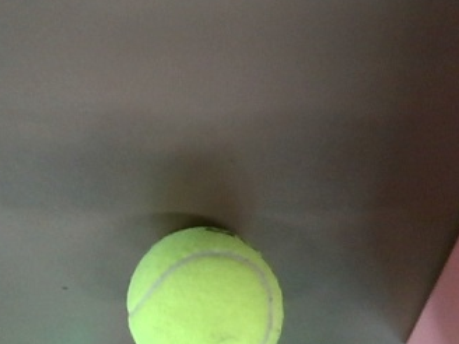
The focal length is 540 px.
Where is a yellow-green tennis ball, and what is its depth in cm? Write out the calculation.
Position in the image: (205, 292)
Opposite edges: (128, 308), (281, 308)
Size in the image = 281 - 128 = 153 px
Real size ≈ 6.7 cm
Distance from the camera = focal length × real size / size in the image = 540 × 6.7 / 153 = 23.6 cm
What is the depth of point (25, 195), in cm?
24.2
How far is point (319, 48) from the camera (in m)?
0.20
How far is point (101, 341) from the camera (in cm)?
32.5
